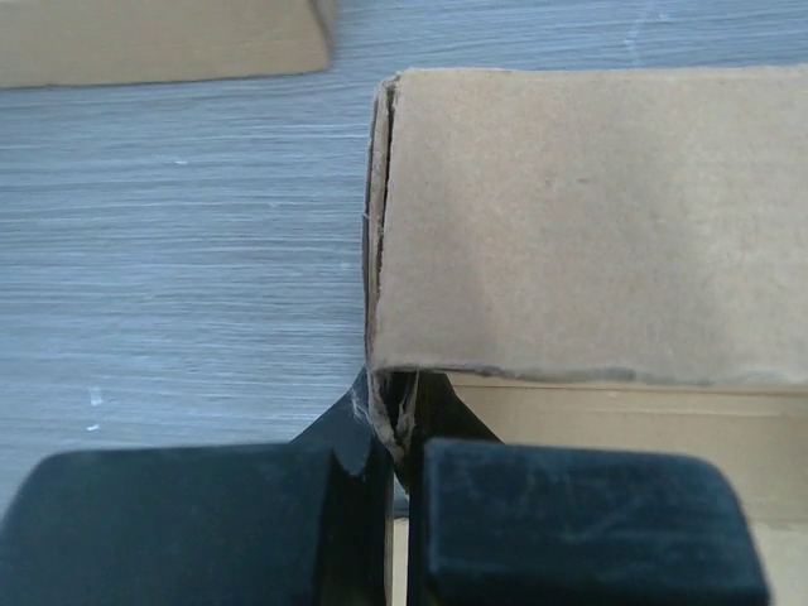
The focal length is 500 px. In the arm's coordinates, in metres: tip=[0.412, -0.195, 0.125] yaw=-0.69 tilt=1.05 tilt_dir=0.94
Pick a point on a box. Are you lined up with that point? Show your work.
Box: at (587, 236)
Where the gripper would land if lowered straight down: (418, 373)
Error right in the image ≈ 0.038 m
Error up in the image ≈ 0.016 m
Image right, in the arm's axes = (cos(yaw), sin(yaw)) = (cos(-0.69), sin(-0.69)) = (0.771, -0.637)
Image up, in the arm's axes = (-sin(yaw), cos(yaw)) = (0.637, 0.771)
Move = error right * image right + error up * image up = 0.038 * (0.771, -0.637) + 0.016 * (0.637, 0.771) = (0.039, -0.012) m
Target = tip + move = (0.412, -0.195) + (0.039, -0.012) = (0.451, -0.207) m
Distance to move = sqrt(0.039^2 + (-0.012)^2) = 0.041 m
Lined up (within 0.02 m)? 0.041 >= 0.02, so no
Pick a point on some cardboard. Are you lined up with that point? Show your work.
Cardboard: at (54, 41)
Where the gripper would land if lowered straight down: (418, 373)
Error right in the image ≈ -0.204 m
Error up in the image ≈ 0.181 m
Image right, in the arm's axes = (cos(yaw), sin(yaw)) = (cos(-0.69), sin(-0.69)) = (0.771, -0.637)
Image up, in the arm's axes = (-sin(yaw), cos(yaw)) = (0.637, 0.771)
Move = error right * image right + error up * image up = -0.204 * (0.771, -0.637) + 0.181 * (0.637, 0.771) = (-0.042, 0.269) m
Target = tip + move = (0.412, -0.195) + (-0.042, 0.269) = (0.370, 0.074) m
Distance to move = sqrt((-0.042)^2 + 0.269^2) = 0.272 m
Lined up (within 0.02 m)? 0.272 >= 0.02, so no
